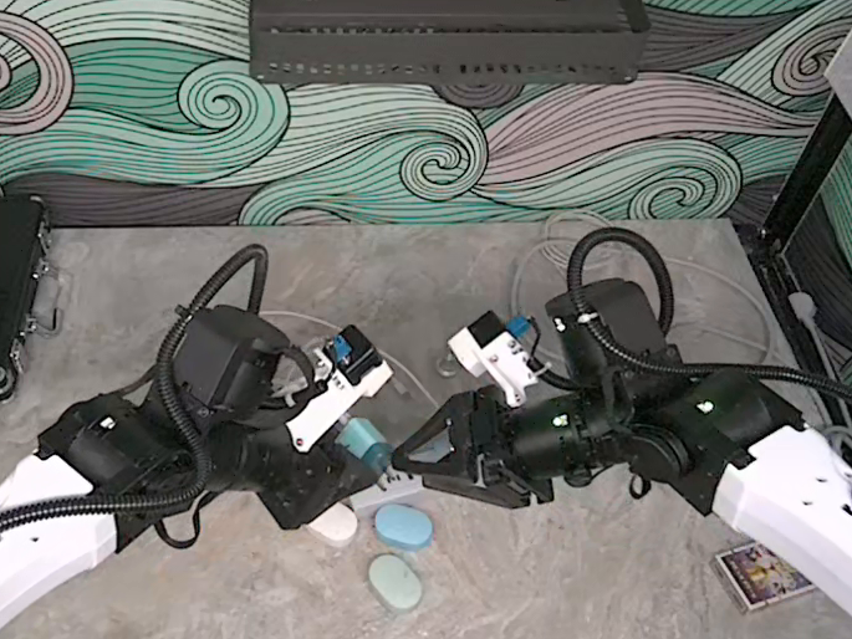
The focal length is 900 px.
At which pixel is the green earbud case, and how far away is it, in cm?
(392, 578), 90.4 cm
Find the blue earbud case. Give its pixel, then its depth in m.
(401, 525), 0.931 m
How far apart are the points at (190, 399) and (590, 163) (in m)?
0.819
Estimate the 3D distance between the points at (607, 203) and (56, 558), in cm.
97.7
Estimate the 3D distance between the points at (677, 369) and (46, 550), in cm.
41.5
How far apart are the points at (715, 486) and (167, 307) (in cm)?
75.3
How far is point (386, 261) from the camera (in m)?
1.219
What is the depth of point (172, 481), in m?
0.537
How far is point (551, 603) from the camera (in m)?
0.901
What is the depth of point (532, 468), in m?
0.656
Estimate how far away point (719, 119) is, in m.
1.152
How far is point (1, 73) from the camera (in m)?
1.098
